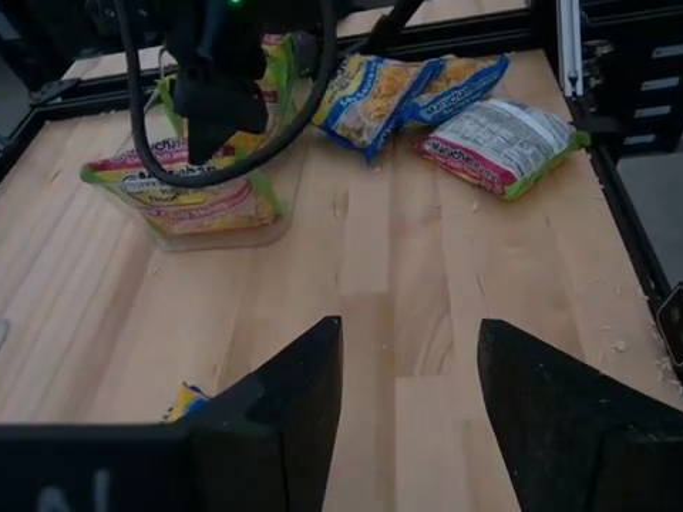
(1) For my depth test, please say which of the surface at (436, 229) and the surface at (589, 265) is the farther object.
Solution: the surface at (436, 229)
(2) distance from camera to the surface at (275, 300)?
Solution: about 0.416 m
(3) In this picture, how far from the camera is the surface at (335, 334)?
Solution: about 0.096 m
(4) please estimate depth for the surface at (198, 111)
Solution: about 0.290 m
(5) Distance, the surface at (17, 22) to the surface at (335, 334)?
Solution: about 3.449 m
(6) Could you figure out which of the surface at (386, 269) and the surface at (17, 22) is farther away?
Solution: the surface at (17, 22)
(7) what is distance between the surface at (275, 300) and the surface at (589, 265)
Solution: about 0.271 m
